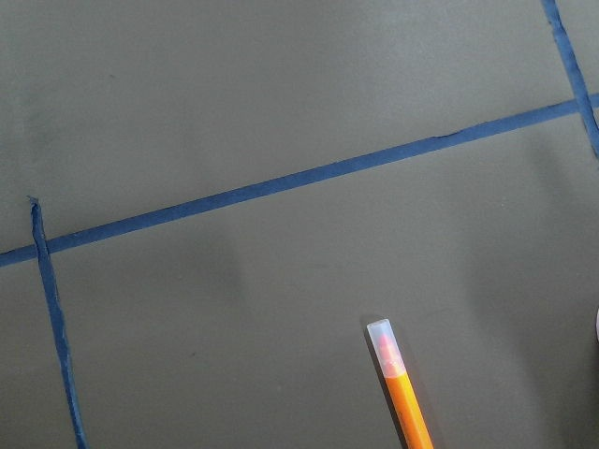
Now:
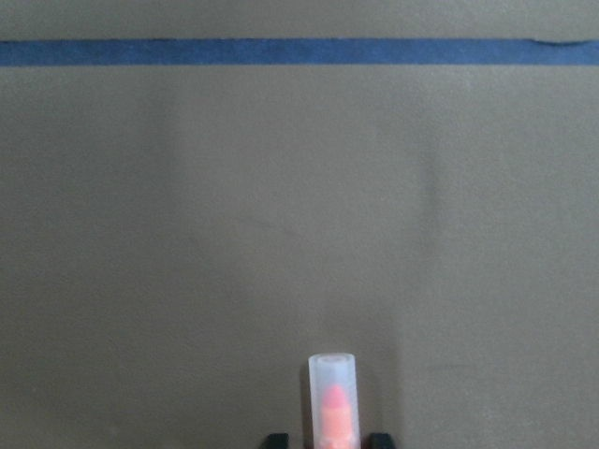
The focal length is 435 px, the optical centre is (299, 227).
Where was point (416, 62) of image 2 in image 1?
[379, 164]
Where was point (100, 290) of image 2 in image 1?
[253, 320]
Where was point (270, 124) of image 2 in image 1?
[314, 215]
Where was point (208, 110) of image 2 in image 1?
[281, 216]
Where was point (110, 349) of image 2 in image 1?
[266, 348]
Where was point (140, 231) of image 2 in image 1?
[265, 285]
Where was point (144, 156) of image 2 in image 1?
[256, 247]
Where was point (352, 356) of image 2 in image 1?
[387, 319]
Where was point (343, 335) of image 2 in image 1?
[380, 310]
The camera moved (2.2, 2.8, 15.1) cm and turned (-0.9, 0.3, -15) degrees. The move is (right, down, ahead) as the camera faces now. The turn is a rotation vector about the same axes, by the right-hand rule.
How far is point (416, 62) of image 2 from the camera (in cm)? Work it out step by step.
Same point in image 1: (379, 164)
Lens distortion: small
With the camera's turn undone = (379, 164) rotated by (0.9, -0.3, 15) degrees = (391, 180)
Parallax in y = 180 − 62 = 118 px
Pixels from centre = 180 − 227 = -47 px
Depth = (focal length × move down − pixels from centre × move ahead) ÷ parallax = (435 × 2.8 − (-47) × 15.1) ÷ 118 = (1218 − (-709.7)) ÷ 118 = 1927.7 ÷ 118 = 16.3 cm
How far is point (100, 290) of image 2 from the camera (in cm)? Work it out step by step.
Same point in image 1: (253, 320)
Lens distortion: small
With the camera's turn undone = (253, 320) rotated by (0.9, -0.3, 15) degrees = (229, 298)
Parallax in x = 229 − 100 = 129 px
Pixels from centre = 229 − 299 = -70 px
Depth = (focal length × move right − pixels from centre × move ahead) ÷ parallax = (435 × 2.2 − (-70) × 15.1) ÷ 129 = (957 − (-1057)) ÷ 129 = 2014 ÷ 129 = 15.6 cm
